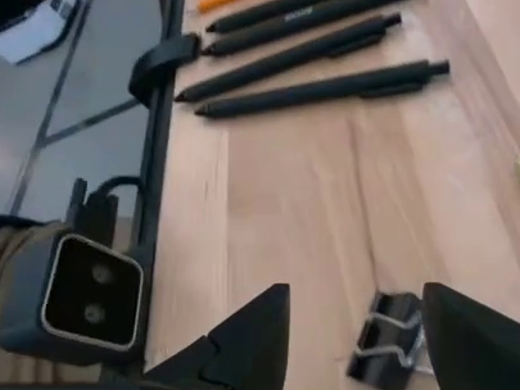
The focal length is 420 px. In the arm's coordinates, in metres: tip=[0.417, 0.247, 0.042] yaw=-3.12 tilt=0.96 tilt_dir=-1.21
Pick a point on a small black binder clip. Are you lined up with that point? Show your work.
Small black binder clip: at (390, 341)
Spot straight below the gripper: (392, 332)
Error right in the image ≈ -0.001 m
Error up in the image ≈ -0.003 m
Image right, in the arm's axes = (cos(yaw), sin(yaw)) = (cos(-3.12), sin(-3.12)) = (-1.000, -0.022)
Image up, in the arm's axes = (-sin(yaw), cos(yaw)) = (0.022, -1.000)
Move = error right * image right + error up * image up = -0.001 * (-1.000, -0.022) + (-0.003) * (0.022, -1.000) = (0.001, 0.003) m
Target = tip + move = (0.417, 0.247) + (0.001, 0.003) = (0.418, 0.250) m
Length of the move = sqrt(0.001^2 + 0.003^2) = 0.003 m
Lined up (within 0.02 m)? 0.003 < 0.02, so yes
